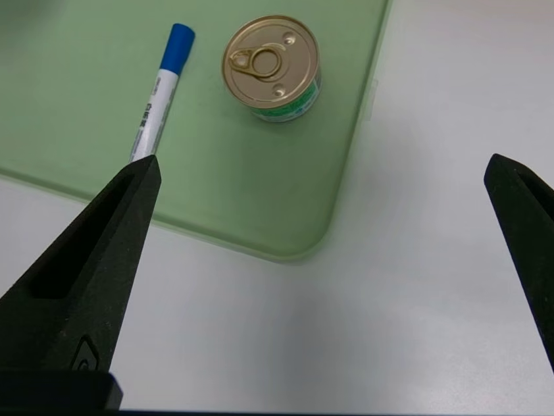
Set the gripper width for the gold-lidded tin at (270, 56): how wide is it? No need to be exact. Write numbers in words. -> Seven centimetres
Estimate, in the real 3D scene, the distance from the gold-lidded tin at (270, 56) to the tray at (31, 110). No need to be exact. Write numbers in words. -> Twenty-two centimetres
